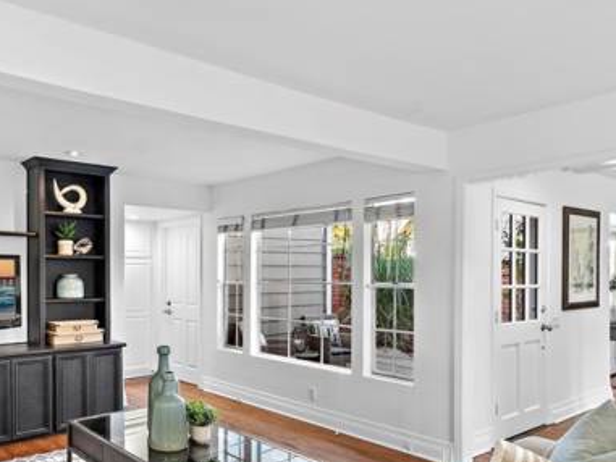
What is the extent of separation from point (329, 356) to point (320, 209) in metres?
1.29

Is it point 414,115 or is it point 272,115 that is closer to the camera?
point 272,115

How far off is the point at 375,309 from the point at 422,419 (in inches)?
35.7

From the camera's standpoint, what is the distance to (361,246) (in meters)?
4.71

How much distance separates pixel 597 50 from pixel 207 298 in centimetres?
414

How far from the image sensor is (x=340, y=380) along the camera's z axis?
15.5ft

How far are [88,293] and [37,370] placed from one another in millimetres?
966

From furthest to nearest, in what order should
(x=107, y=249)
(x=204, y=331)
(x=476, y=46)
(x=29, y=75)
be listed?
(x=204, y=331) > (x=107, y=249) > (x=476, y=46) > (x=29, y=75)

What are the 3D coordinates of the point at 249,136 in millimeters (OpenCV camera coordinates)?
(-333, -503, 3019)

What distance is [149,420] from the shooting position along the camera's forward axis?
8.14ft

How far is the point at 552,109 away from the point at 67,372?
3816 mm

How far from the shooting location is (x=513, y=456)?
4.79 feet

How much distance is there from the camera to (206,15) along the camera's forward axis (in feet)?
7.10

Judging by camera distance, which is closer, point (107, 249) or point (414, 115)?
point (414, 115)

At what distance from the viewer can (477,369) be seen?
4.27m

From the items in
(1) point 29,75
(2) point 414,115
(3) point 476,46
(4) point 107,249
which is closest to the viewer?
(1) point 29,75

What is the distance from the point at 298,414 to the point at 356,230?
67.9 inches

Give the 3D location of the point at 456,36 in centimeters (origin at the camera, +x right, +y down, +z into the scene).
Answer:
(58, -81, 261)

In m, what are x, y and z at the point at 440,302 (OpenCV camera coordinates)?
(0.89, 0.53, 4.23)

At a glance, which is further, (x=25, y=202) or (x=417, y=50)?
(x=25, y=202)

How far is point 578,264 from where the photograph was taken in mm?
5741

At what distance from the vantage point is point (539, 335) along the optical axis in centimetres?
512

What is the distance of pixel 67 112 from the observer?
3.12 m
